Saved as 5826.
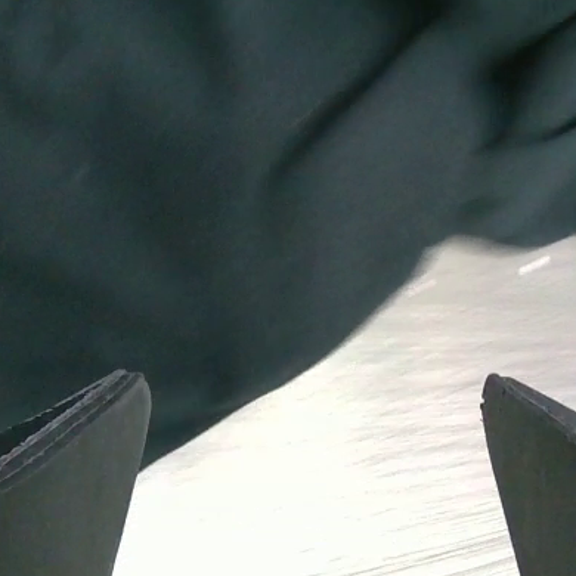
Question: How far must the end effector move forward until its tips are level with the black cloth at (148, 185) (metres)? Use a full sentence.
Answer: Moving straight along its axis, the tool tip reaches the level of the black cloth at (148, 185) after 0.092 meters.

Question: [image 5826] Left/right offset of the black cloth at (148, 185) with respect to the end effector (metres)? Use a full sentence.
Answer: Lining my fingers up with the black cloth at (148, 185) takes a sideways move of 0.061 meters to the left.

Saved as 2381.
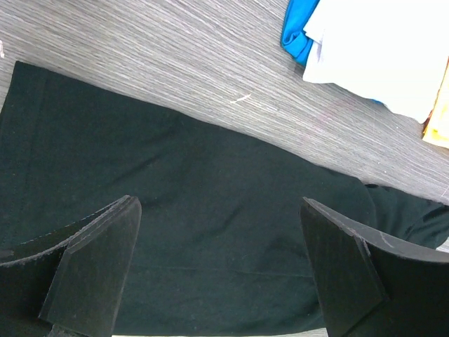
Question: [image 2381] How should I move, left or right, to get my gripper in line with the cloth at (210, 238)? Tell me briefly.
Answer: Measured against the claw, the cloth at (210, 238) lies left.

